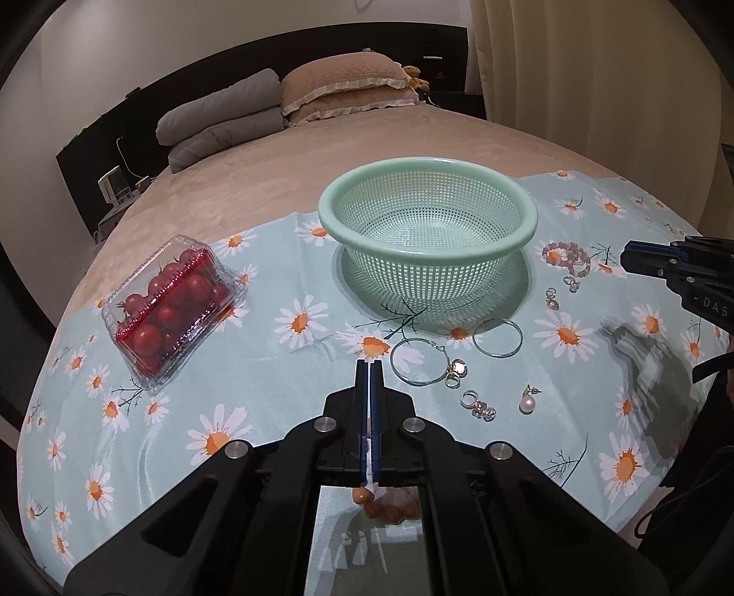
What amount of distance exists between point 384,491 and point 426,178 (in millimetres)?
334

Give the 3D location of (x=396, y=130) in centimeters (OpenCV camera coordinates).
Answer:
(8.8, -50.2, 73.8)

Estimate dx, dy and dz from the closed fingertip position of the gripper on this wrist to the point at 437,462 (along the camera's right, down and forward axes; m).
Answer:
(0.018, 0.007, -0.068)

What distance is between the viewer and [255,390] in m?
0.21

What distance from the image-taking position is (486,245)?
18.2cm

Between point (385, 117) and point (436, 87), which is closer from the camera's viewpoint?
point (385, 117)

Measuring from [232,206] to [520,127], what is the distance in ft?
5.14

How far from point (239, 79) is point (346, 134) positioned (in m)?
1.05

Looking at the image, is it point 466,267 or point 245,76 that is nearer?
point 466,267

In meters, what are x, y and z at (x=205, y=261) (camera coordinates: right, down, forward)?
(-0.171, -0.040, 0.264)

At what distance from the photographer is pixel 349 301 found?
0.26 metres

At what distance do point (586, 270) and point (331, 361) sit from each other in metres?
0.30

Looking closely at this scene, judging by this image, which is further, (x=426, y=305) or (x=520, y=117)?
(x=520, y=117)

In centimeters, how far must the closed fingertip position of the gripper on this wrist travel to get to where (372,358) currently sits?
8.6

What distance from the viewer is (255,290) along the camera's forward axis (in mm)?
295

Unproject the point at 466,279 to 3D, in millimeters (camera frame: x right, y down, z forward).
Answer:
(79, -15, 216)

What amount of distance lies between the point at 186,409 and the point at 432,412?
20.6 centimetres

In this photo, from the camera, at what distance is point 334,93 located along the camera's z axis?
44.30 inches

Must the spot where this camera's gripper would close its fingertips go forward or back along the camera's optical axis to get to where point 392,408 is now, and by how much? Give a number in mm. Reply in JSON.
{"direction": "back", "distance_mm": 39}

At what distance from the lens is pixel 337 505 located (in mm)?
145

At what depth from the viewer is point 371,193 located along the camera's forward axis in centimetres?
32.1

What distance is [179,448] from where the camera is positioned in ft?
0.56

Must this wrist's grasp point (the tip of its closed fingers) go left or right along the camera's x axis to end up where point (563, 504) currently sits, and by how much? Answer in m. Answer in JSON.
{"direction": "right", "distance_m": 0.045}

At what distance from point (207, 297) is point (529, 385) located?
313 millimetres

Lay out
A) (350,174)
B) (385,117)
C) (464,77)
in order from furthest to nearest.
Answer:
1. (464,77)
2. (385,117)
3. (350,174)

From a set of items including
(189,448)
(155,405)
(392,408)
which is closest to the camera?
(392,408)

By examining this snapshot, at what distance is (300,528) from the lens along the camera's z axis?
0.04 metres
